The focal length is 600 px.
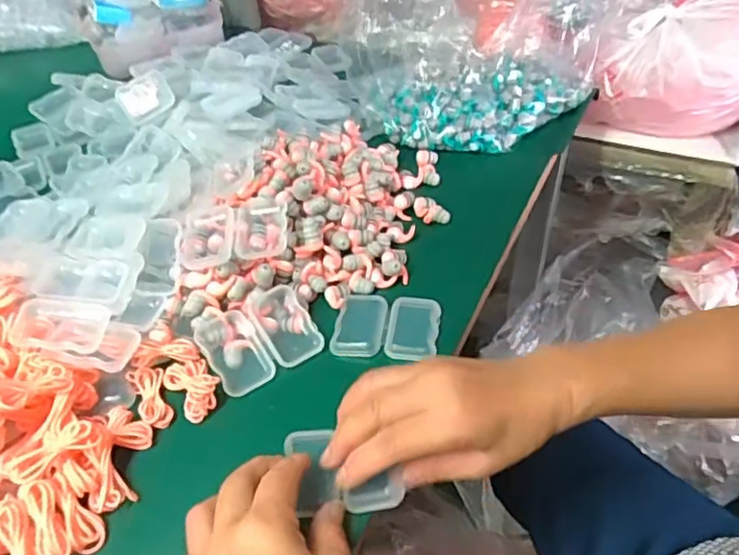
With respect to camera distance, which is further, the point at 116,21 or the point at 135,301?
the point at 116,21

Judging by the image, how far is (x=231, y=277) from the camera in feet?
1.431

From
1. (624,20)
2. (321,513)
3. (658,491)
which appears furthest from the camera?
(624,20)

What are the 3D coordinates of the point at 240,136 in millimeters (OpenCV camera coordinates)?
(-115, -125, 560)

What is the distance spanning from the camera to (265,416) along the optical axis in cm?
40.2

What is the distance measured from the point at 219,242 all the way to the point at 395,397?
0.670 feet

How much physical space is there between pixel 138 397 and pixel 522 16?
522 millimetres

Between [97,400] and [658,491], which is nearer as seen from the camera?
[97,400]

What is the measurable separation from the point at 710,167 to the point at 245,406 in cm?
61.2

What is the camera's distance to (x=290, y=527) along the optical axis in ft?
0.902

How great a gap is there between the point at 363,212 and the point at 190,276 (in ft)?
0.488

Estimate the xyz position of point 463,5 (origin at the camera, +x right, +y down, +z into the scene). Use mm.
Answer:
(113, -321, 748)

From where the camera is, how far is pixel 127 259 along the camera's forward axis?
429mm

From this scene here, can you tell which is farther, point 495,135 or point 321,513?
point 495,135

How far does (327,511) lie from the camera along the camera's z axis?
321mm

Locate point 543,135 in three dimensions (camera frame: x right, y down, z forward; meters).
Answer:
(0.180, -0.145, 0.636)

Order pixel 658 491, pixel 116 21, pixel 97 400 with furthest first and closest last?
pixel 116 21, pixel 658 491, pixel 97 400

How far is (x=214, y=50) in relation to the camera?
72.9 centimetres

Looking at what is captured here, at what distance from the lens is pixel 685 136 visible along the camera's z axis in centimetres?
73.0

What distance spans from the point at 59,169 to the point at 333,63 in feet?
1.072

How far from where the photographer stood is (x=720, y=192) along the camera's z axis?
0.719m

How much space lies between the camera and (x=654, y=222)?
2.620 ft

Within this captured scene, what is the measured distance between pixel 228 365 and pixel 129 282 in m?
0.090
